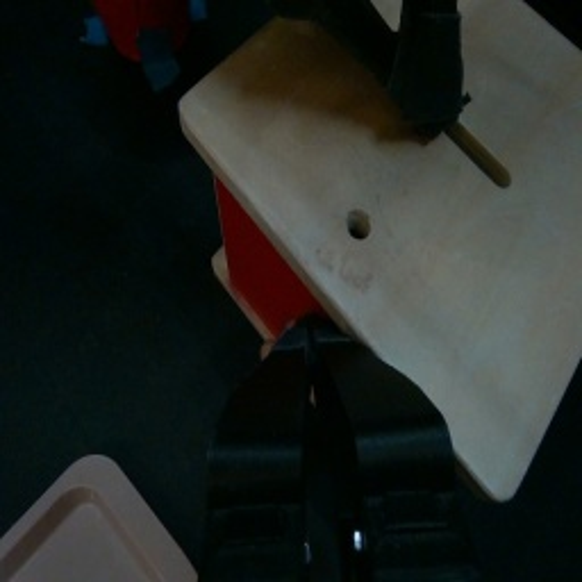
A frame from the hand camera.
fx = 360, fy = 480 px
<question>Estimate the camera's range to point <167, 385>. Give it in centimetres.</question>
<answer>About 21.0 cm.</answer>
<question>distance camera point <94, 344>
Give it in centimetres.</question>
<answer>About 21.4 cm.</answer>
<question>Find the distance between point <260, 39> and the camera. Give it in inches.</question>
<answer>About 5.4 in.</answer>
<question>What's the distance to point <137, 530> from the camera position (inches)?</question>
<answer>About 7.0 in.</answer>
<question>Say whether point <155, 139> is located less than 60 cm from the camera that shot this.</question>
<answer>Yep.</answer>
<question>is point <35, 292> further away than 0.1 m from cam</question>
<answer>Yep.</answer>
